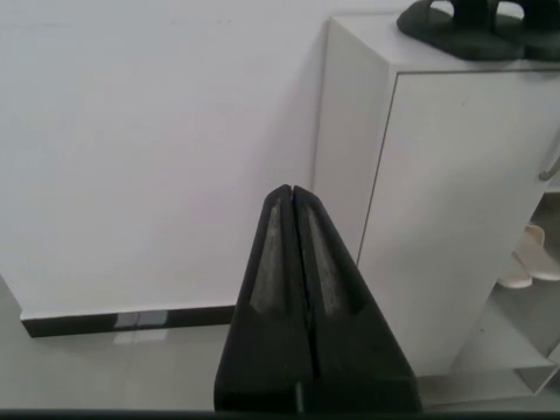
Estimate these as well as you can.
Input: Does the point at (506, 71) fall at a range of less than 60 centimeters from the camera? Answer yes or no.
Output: Yes.
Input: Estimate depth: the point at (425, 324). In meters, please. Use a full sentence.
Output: From the viewpoint of this photo, the point at (425, 324) is 0.51 meters away.
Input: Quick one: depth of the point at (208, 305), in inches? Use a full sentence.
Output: The camera is separated from the point at (208, 305) by 27 inches.
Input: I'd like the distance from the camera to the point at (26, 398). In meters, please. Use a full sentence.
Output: The estimated depth of the point at (26, 398) from the camera is 0.59 meters.
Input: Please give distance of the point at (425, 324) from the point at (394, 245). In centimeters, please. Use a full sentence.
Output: The distance from the point at (425, 324) to the point at (394, 245) is 16 centimeters.
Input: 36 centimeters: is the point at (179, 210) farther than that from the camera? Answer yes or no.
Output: Yes.
